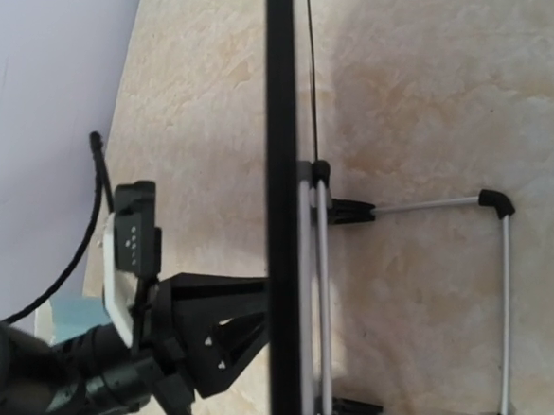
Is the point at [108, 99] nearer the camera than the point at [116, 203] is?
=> nope
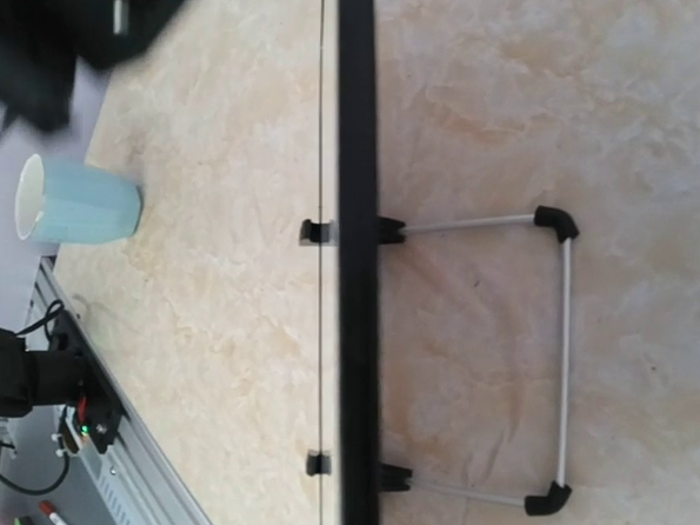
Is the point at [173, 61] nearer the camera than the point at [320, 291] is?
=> nope
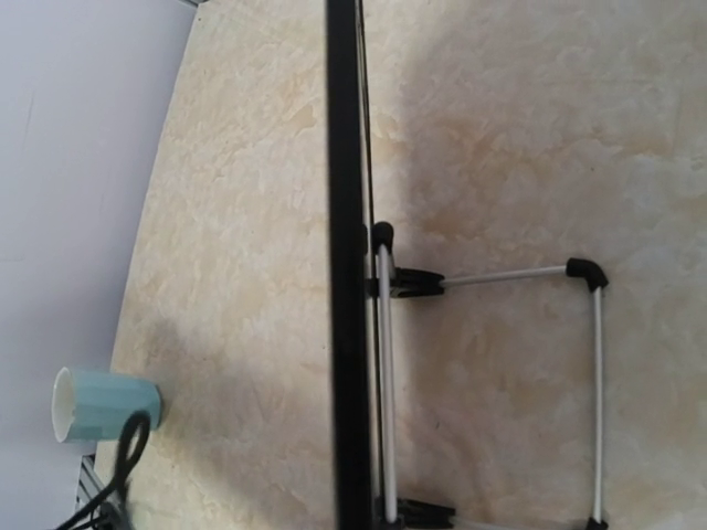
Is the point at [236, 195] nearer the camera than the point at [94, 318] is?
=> yep
